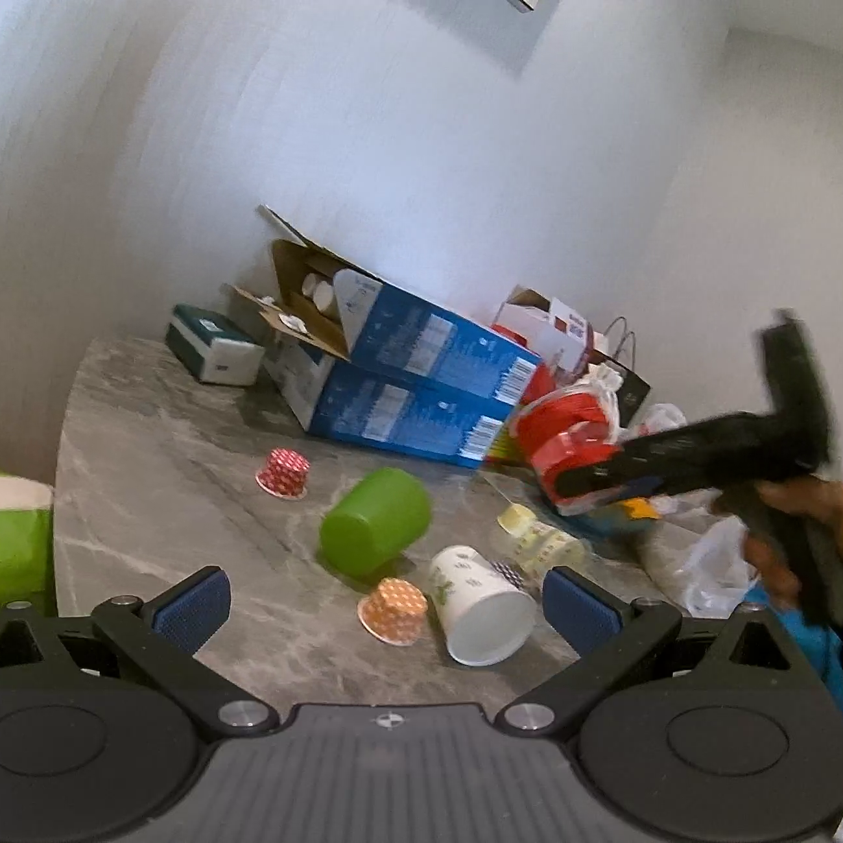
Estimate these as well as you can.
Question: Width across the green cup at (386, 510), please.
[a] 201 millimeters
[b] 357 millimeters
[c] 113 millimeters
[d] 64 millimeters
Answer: d

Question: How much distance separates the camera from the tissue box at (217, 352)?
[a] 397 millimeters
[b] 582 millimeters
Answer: b

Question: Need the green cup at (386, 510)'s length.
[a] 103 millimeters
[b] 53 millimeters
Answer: a

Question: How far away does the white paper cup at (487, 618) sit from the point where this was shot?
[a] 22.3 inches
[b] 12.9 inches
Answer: b

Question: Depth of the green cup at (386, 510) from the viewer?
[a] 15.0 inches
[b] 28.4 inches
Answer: a

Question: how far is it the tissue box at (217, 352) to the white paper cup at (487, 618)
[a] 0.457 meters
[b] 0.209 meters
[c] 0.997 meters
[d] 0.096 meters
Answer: a

